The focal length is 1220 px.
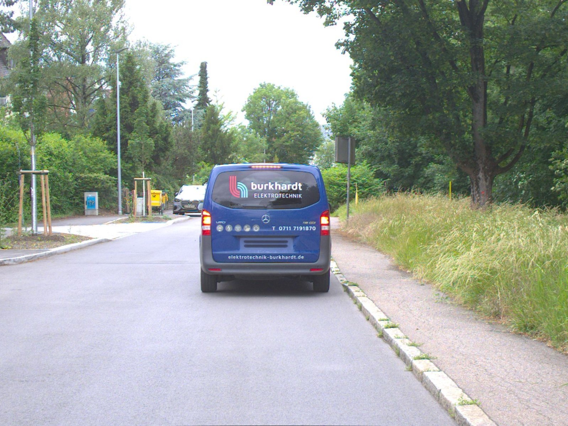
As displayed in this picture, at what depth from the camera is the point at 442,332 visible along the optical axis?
12118 mm

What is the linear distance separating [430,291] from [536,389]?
837 centimetres

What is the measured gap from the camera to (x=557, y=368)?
978cm

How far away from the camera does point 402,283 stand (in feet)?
62.9

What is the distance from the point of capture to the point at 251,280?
16483 mm

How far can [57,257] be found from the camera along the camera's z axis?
84.9 feet

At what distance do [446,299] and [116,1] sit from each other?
56.4 meters

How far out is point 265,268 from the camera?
53.5 ft

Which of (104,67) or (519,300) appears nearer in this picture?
(519,300)

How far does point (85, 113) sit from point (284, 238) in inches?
2215

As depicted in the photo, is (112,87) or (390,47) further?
(112,87)

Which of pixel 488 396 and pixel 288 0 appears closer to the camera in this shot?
pixel 488 396

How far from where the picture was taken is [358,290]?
17.6 meters

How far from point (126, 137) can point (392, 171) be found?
18.2 metres

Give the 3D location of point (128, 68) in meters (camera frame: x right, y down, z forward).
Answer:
(-8.59, -7.93, 67.01)

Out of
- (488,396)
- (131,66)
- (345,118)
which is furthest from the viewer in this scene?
(345,118)

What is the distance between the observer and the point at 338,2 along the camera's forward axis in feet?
146

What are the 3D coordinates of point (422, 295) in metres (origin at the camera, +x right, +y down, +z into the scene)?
(1.86, 1.10, 16.40)

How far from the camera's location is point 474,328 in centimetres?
1253

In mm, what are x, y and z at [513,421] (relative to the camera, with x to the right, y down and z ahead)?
(1421, 1283, 7554)

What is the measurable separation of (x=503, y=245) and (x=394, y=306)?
1.71 metres

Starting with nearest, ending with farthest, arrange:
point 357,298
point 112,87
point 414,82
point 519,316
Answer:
point 519,316
point 357,298
point 414,82
point 112,87

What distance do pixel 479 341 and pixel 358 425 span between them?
378 cm
